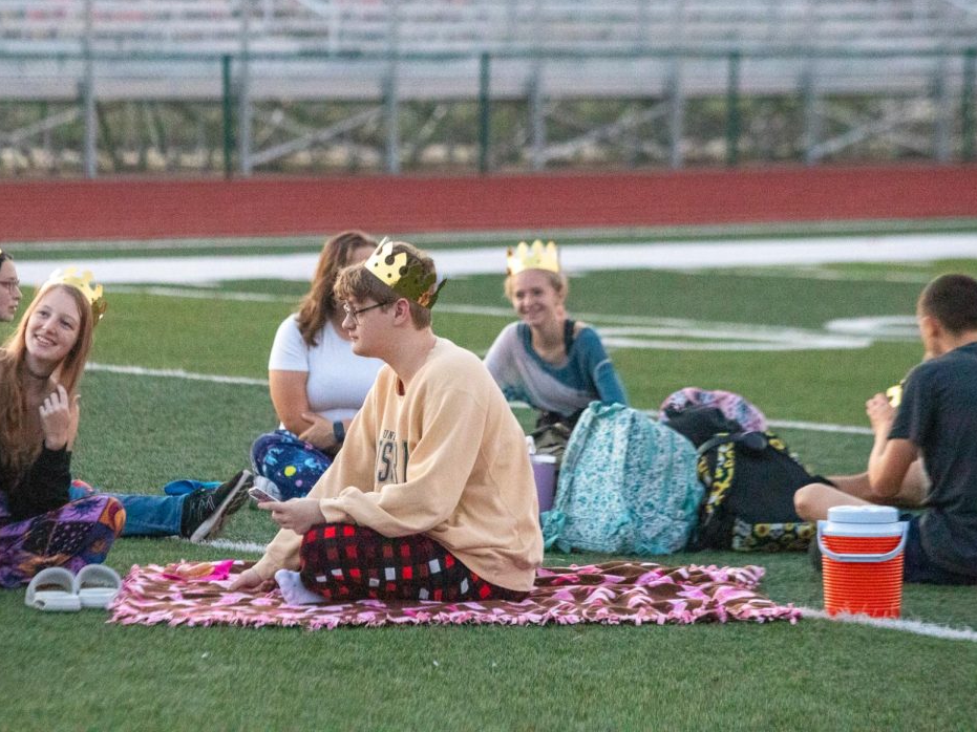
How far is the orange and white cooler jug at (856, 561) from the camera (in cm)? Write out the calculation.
Endpoints: (865, 504), (865, 616)
True span ≈ 32.5 cm
Span in the image = 616 − 504 = 112 px
Focal length ≈ 3790 px
Depth = focal length × true span ÷ span in the image = 3790 × 32.5 ÷ 112 = 1099.8 cm
